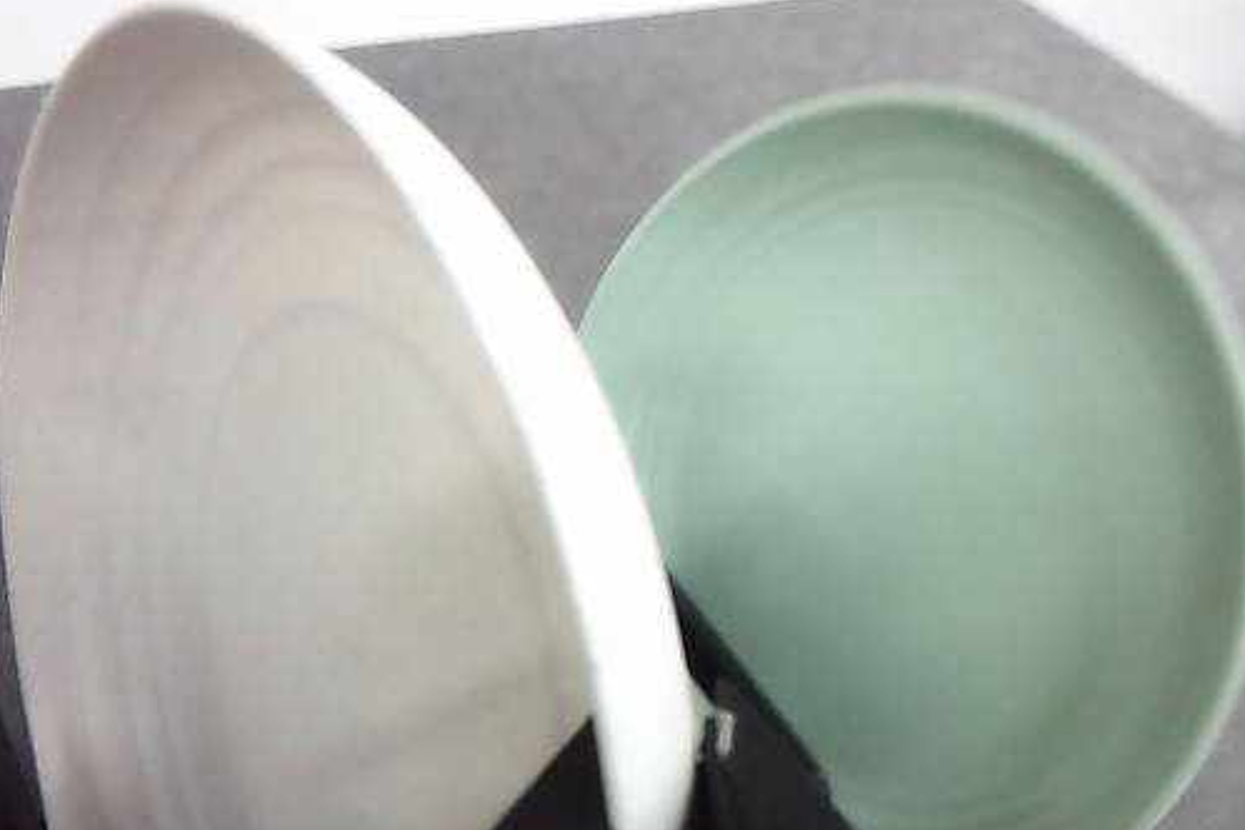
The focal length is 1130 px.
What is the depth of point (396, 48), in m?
0.606
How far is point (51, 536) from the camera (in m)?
0.235
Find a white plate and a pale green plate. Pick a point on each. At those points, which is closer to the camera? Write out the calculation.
White plate: at (333, 556), depth ≈ 17.6 cm
Pale green plate: at (928, 378), depth ≈ 29.9 cm
Depths: 17.6 < 29.9
Closer: white plate
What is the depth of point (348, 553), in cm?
17.3
